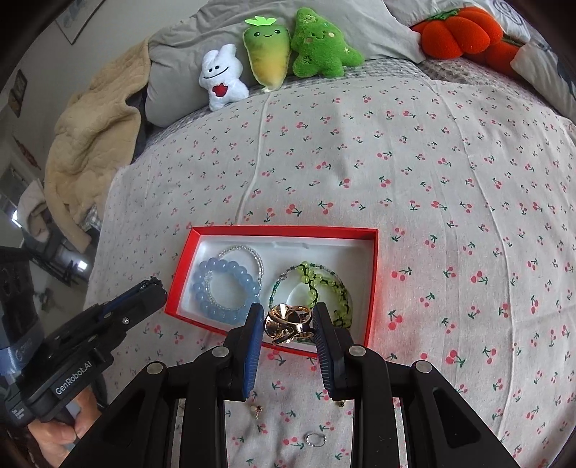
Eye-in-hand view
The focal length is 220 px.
| straight-line distance the gold ornament near column 288, row 322 to the small earring near column 257, row 410 | 117 millimetres. |
| depth diff the red box near column 284, row 230 - the gold ornament near column 288, row 322 | 60 millimetres. |
| larger camera distance the surface at column 278, row 427 or the surface at column 324, row 141 | The surface at column 324, row 141. |
